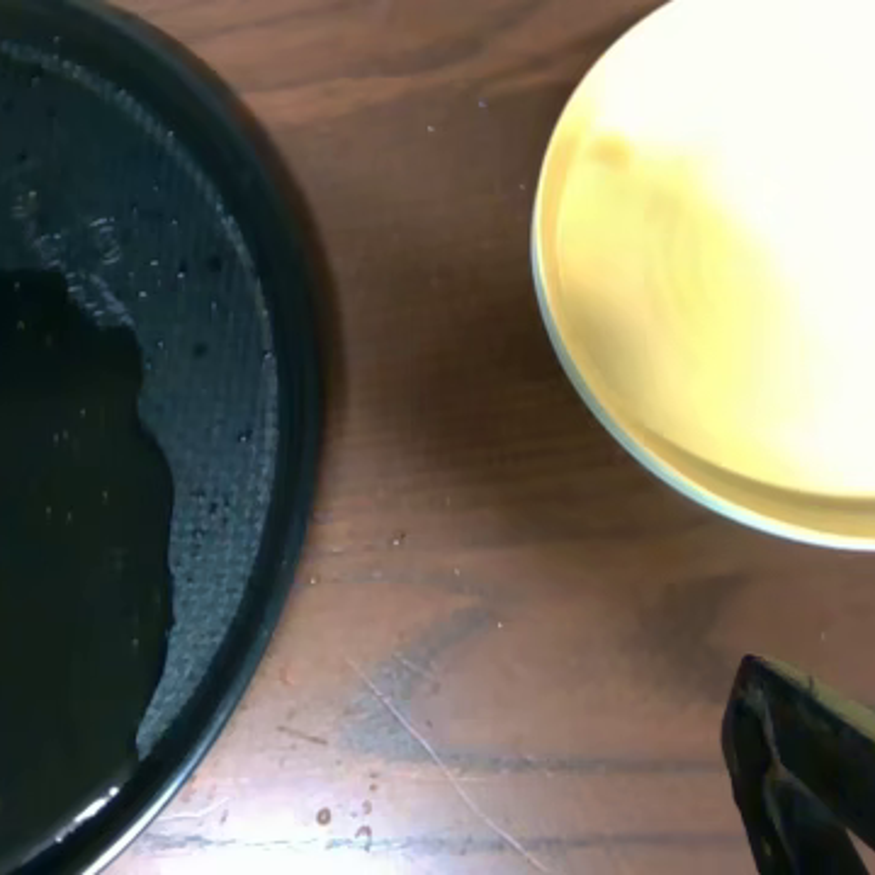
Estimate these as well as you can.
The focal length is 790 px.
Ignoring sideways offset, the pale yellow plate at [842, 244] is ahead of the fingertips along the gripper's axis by 7.4 in.
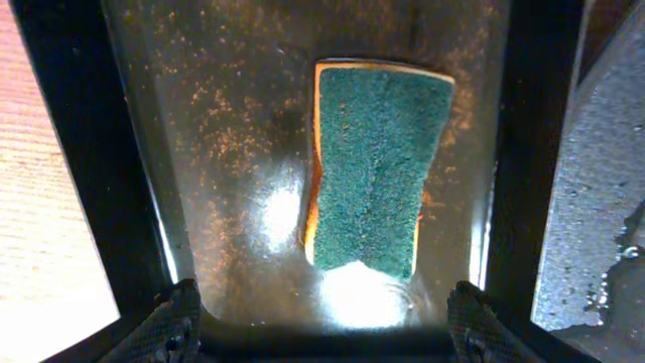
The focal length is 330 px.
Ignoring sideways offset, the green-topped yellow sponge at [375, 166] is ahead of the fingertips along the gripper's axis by 1.9 in.
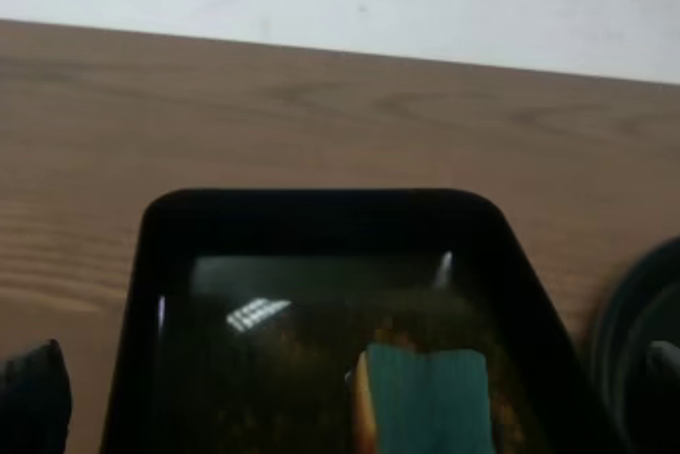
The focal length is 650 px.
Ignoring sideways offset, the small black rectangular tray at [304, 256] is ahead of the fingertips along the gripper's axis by 8.7 in.
